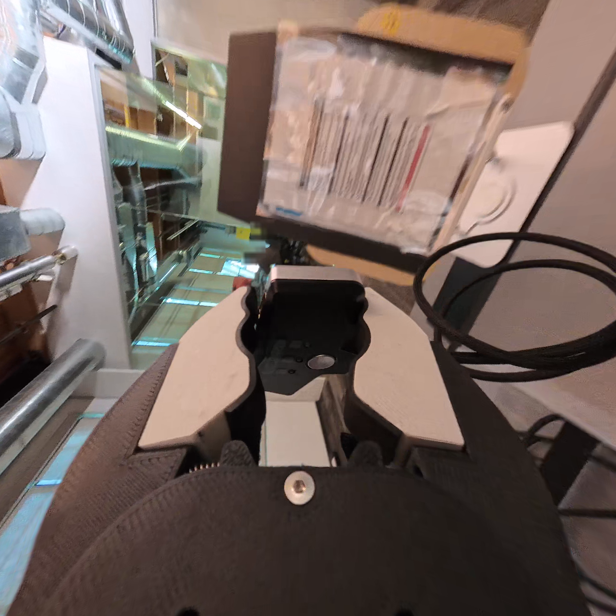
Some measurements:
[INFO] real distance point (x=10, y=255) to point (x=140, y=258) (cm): 214.4
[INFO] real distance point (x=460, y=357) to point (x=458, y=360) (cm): 0.3
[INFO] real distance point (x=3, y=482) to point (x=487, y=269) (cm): 369.8
